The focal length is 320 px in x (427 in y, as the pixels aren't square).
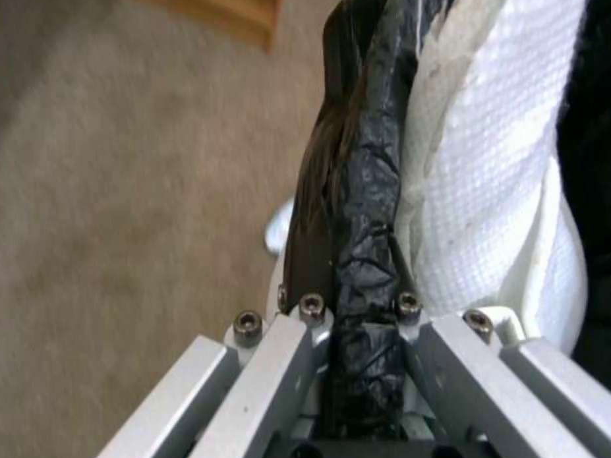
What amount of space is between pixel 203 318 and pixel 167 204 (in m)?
0.189

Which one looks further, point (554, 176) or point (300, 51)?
point (300, 51)

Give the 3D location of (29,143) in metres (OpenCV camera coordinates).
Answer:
(-0.503, -0.117, 0.584)

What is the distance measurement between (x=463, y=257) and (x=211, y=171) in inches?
25.46

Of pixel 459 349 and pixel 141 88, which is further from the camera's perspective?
pixel 141 88

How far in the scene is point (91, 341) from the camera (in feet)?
1.654

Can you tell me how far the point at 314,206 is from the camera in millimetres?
115

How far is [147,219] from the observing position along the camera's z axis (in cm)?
61.1

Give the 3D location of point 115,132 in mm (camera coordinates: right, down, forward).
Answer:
(-387, -147, 650)

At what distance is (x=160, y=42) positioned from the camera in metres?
0.775

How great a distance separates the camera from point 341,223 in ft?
0.326

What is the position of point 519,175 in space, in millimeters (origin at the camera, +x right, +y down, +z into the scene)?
(75, -14, 111)

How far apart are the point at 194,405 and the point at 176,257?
58.0cm

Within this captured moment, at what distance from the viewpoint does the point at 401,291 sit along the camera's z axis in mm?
97

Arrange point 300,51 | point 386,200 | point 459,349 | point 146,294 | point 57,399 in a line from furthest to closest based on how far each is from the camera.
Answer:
point 300,51 > point 146,294 > point 57,399 > point 386,200 > point 459,349

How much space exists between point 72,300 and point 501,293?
23.66 inches

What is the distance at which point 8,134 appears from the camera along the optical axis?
1.891ft

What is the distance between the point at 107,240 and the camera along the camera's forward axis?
57.1cm

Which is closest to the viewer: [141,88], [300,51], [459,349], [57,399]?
[459,349]

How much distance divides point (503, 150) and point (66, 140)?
0.734 m

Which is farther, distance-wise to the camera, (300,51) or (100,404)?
(300,51)

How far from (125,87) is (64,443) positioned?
1.717ft

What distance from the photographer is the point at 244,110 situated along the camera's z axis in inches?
31.25
